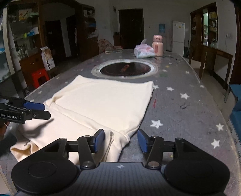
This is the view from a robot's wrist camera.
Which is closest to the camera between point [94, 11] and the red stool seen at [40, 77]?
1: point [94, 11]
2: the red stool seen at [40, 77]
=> 2
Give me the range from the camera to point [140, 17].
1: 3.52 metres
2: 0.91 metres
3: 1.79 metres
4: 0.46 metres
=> 1
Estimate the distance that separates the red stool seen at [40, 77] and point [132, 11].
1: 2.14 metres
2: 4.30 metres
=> 2
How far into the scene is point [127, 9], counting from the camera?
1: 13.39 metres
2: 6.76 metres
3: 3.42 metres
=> 3
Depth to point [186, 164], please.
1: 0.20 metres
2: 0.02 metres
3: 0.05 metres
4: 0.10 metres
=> 3
